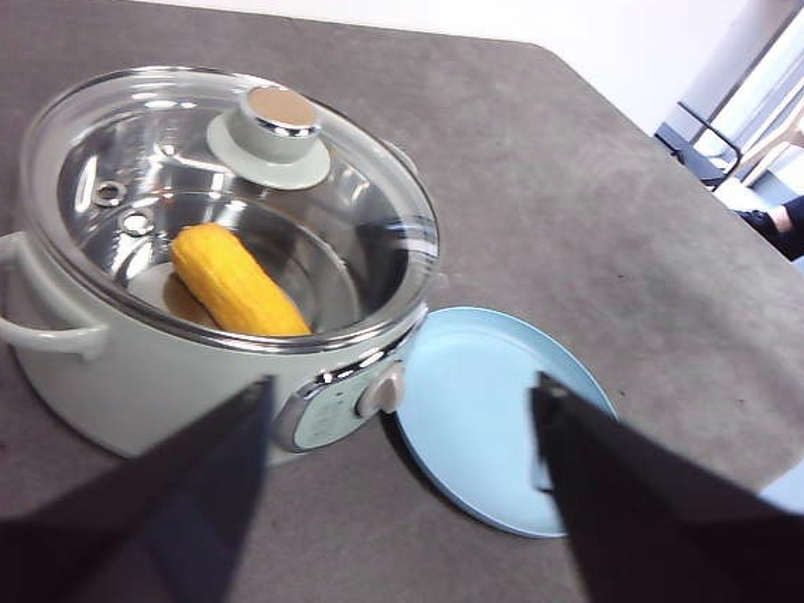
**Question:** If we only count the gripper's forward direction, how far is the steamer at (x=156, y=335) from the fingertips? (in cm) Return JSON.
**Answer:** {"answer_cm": 14.8}

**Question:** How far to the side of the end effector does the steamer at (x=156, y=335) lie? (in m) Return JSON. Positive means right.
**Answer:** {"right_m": -0.113}

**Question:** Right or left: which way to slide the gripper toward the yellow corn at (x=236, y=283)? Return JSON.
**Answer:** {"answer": "left"}

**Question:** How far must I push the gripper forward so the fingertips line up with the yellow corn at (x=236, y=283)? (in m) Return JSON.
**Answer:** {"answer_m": 0.249}

